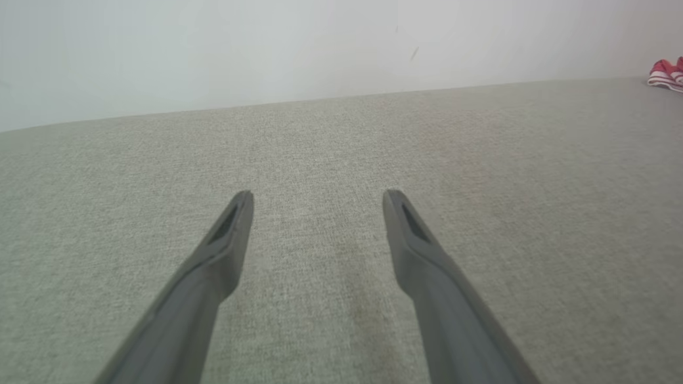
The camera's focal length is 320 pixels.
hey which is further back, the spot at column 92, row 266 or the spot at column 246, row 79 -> The spot at column 246, row 79
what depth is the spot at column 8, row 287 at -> Around 130 mm
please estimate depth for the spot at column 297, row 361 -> Around 115 mm
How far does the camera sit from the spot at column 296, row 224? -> Around 166 mm
